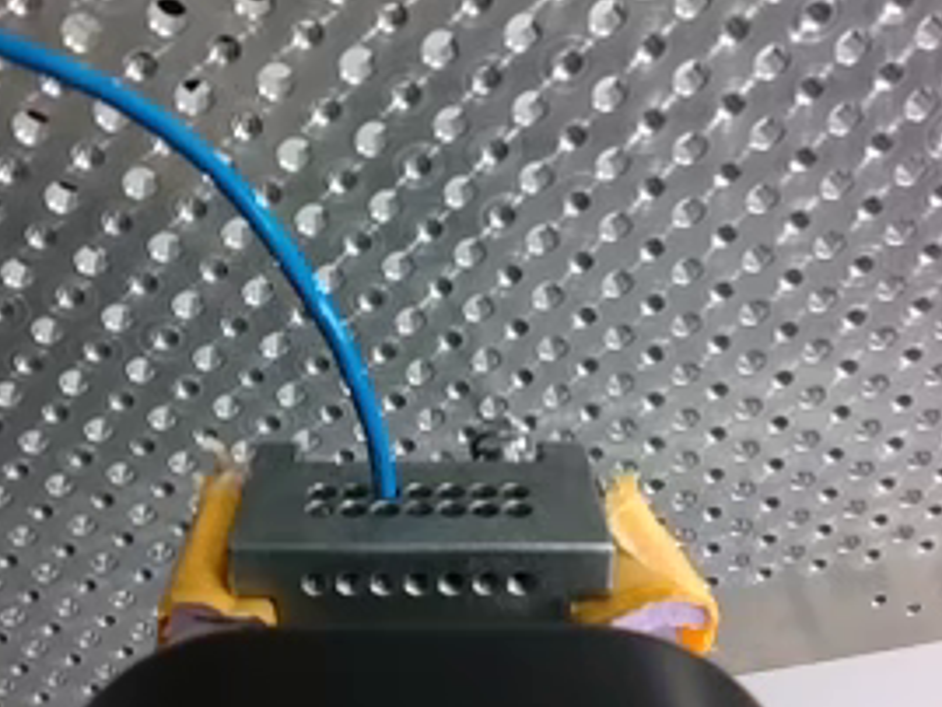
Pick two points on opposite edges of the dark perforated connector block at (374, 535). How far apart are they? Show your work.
Physical size ≈ 4.0 cm
Opposite edges: (232, 535), (607, 535)
Size in pixels = 607 - 232 = 375 px
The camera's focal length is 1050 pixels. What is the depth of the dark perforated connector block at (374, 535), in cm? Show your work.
Distance = focal length × physical size / size in pixels = 1050 × 4.0 / 375 = 11.2 cm
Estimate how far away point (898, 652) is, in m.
0.450
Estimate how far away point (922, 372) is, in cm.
33.6
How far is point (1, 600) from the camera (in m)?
0.372
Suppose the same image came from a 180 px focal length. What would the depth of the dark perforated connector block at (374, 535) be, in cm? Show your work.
Distance = focal length × physical size / size in pixels = 180 × 4.0 / 375 = 1.9 cm
